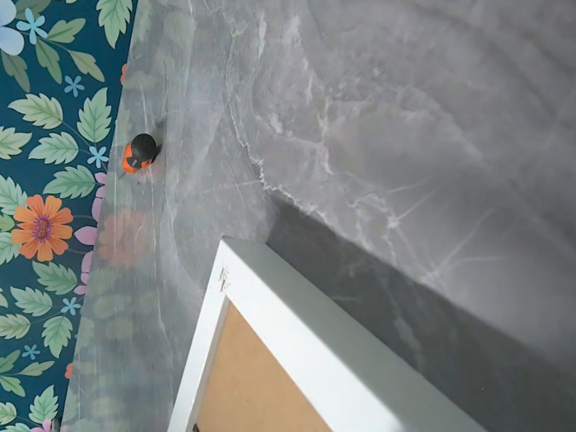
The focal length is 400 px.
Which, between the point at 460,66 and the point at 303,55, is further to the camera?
the point at 303,55

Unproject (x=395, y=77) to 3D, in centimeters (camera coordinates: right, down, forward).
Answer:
(3.6, -4.5, 15.3)

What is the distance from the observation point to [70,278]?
642 mm

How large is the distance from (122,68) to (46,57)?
0.110 metres

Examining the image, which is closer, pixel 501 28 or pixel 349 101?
pixel 501 28

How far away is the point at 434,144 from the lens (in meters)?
0.136

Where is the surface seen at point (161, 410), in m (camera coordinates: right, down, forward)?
(-0.094, 0.136, 0.279)

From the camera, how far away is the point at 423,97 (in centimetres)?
14.2

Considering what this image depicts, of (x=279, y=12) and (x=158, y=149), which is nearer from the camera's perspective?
(x=279, y=12)

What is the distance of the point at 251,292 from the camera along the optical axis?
0.159 m

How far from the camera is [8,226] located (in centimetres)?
56.9

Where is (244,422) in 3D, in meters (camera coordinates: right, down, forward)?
(-0.018, 0.081, 0.162)

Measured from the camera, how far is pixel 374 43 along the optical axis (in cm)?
16.3

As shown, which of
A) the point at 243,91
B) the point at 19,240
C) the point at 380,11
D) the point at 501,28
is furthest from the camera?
the point at 19,240

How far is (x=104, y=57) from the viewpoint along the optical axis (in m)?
0.583

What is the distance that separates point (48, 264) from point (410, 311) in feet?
2.153

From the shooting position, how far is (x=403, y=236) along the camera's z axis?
0.140 meters

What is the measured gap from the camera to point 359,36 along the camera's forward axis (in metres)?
0.171

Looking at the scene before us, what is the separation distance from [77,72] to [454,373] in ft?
2.056

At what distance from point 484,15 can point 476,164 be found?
0.136 ft

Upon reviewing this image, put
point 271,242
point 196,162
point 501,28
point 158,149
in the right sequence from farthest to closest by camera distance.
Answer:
point 158,149 → point 196,162 → point 271,242 → point 501,28

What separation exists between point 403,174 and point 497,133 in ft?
0.097

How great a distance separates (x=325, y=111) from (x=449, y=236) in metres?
0.078
